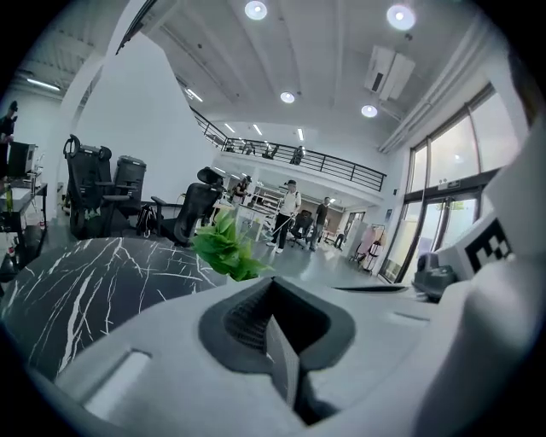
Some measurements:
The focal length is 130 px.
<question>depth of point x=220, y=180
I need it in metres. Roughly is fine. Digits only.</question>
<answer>1.3</answer>
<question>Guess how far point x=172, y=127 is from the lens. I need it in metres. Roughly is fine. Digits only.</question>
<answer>2.3</answer>
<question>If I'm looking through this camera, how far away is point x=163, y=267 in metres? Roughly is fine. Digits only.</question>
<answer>0.4</answer>
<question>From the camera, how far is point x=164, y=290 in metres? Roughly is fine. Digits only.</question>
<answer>0.3</answer>
